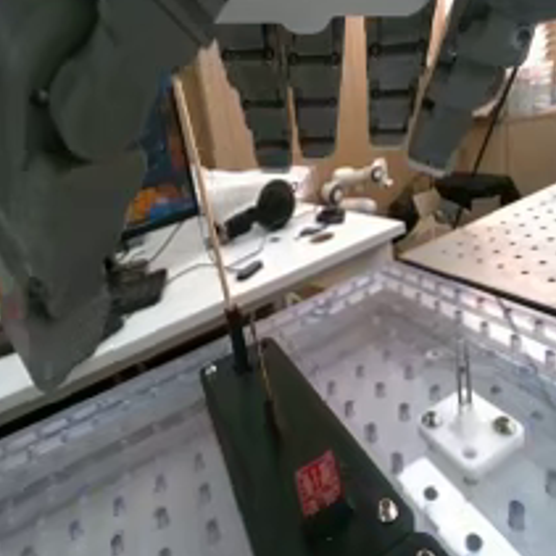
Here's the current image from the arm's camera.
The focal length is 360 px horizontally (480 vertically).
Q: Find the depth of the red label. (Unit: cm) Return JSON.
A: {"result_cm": 16.4}
